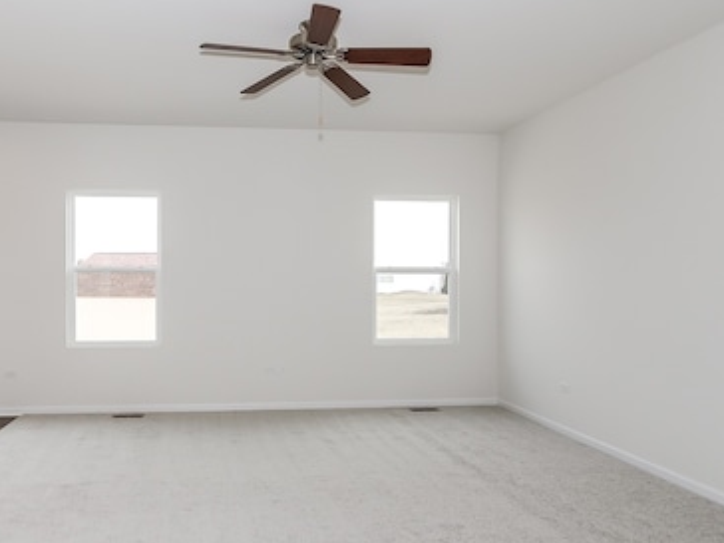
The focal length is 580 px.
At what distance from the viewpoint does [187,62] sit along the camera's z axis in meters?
3.81

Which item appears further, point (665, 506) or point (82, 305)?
point (82, 305)

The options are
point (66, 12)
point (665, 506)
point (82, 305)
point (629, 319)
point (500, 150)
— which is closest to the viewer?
point (66, 12)

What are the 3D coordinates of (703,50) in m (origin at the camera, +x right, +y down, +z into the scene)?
(1.96, -1.29, 3.84)

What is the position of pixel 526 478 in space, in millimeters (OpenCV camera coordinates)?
(1014, 1325, 3923)

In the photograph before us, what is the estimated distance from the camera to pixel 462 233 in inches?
241

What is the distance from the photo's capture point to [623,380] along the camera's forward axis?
4469 millimetres

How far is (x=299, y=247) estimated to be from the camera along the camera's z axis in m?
5.68

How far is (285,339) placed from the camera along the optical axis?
18.5 feet

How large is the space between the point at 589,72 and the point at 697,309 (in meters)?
1.78

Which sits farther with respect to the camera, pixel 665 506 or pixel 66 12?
pixel 665 506

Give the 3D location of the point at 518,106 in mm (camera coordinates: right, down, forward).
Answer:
(1271, -1391, 5247)

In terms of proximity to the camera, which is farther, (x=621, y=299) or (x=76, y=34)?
(x=621, y=299)

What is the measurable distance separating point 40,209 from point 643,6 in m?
4.82

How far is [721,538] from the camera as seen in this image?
3181mm

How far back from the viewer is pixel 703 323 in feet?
12.6

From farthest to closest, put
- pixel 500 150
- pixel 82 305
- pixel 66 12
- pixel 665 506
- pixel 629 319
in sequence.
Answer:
1. pixel 500 150
2. pixel 82 305
3. pixel 629 319
4. pixel 665 506
5. pixel 66 12

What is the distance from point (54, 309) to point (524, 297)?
4394mm

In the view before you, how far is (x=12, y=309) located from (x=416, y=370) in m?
3.92

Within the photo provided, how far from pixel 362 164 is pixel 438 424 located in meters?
2.56

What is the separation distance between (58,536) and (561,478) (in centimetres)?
304

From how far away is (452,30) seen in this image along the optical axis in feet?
11.7

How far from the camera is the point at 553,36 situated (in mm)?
3765
